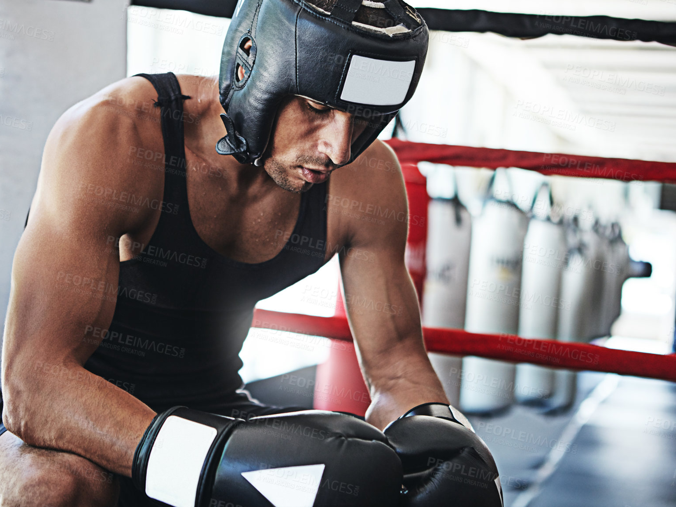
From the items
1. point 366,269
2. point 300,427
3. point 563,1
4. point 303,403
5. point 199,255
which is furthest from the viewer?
point 563,1

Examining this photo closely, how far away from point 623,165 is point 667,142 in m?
9.26

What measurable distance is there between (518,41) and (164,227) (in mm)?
5295

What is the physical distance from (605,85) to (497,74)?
146 cm

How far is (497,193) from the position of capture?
4526 millimetres

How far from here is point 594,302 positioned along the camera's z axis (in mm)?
5973

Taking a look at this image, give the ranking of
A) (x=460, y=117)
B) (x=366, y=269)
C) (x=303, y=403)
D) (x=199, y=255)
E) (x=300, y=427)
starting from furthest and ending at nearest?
1. (x=460, y=117)
2. (x=303, y=403)
3. (x=366, y=269)
4. (x=199, y=255)
5. (x=300, y=427)

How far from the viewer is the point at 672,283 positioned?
965cm

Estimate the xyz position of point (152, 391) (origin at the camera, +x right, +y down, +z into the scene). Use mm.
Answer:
(-378, 280, 1107)

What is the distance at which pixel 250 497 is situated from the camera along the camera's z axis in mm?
723

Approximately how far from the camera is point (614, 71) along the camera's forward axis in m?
6.32

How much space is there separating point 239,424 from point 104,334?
0.30 metres

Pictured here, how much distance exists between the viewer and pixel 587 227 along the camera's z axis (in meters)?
6.42

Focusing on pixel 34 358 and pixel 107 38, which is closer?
pixel 34 358

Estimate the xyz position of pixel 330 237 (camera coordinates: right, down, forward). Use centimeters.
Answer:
(-2, -4, 120)

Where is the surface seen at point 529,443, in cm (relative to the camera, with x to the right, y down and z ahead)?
(109, 108, 315)

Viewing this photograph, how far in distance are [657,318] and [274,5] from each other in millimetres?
11506

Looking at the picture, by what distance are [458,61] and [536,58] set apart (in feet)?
3.13

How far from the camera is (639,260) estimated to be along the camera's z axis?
27.0ft

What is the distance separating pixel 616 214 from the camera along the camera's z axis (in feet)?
26.9

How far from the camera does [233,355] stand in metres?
1.24

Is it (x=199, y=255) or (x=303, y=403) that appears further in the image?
(x=303, y=403)

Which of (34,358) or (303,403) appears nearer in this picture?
(34,358)
